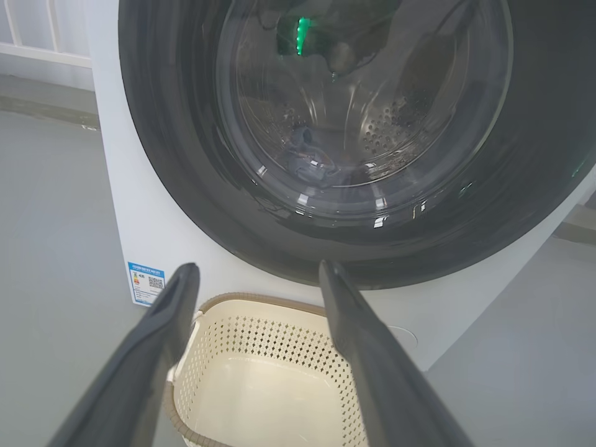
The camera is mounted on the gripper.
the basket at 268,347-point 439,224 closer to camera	point 439,224
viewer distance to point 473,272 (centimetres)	40
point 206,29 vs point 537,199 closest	point 206,29
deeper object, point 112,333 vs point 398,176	point 112,333
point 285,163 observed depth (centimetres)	35
